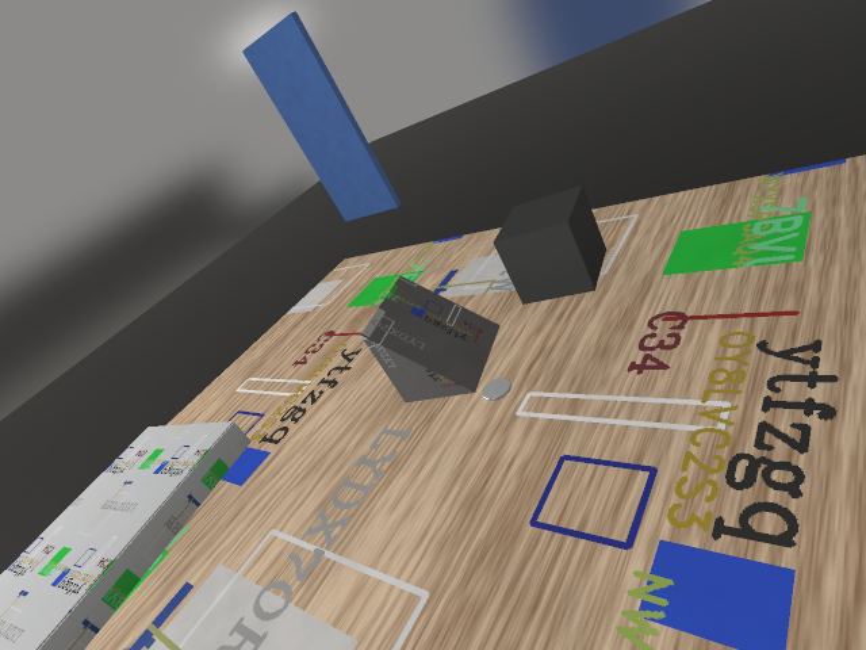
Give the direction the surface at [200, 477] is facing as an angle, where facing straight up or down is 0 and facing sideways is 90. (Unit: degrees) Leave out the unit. 90
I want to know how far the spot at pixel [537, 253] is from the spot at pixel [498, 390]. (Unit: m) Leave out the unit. 0.099
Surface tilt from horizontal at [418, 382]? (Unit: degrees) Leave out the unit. 90
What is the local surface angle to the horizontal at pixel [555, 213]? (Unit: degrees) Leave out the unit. 0
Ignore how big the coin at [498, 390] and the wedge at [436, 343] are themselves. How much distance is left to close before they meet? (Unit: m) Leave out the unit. 0.006
